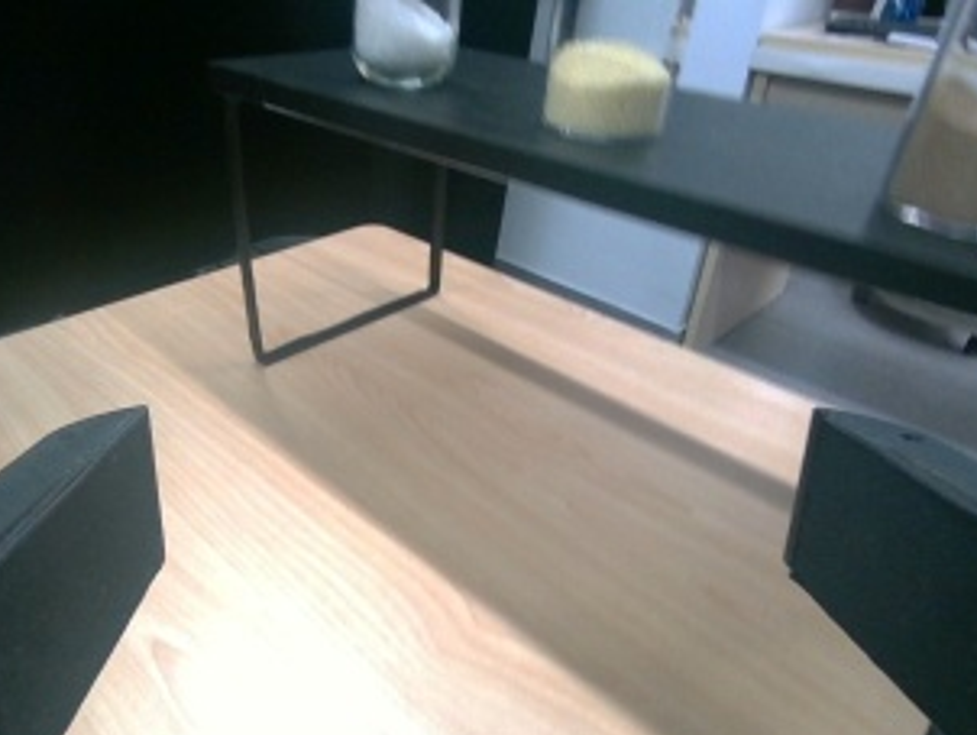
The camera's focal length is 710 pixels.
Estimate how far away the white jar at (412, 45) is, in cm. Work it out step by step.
Physical size ≈ 6.1 cm
Endpoints: (354, 45), (457, 45)
Size in pixels = 457 - 354 = 103 px
Distance = focal length * physical size / size in pixels = 710 * 6.1 / 103 = 42.0 cm
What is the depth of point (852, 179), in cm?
28.1
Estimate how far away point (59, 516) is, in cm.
7.1
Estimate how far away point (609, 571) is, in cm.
40.2
